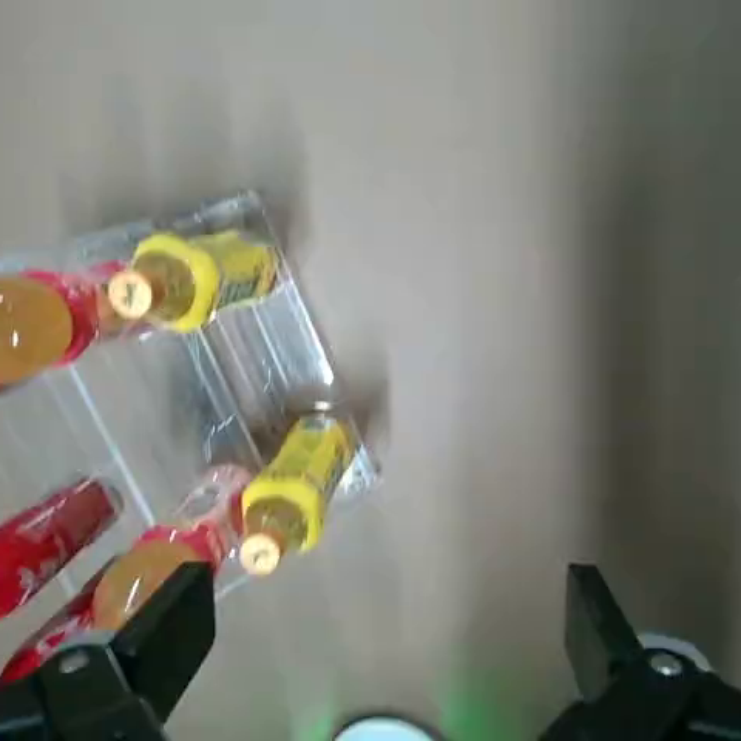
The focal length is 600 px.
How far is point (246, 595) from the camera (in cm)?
68.3
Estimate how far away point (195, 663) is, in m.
0.130
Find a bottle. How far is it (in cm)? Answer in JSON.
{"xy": [178, 281], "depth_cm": 40.3}
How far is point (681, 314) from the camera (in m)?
0.571
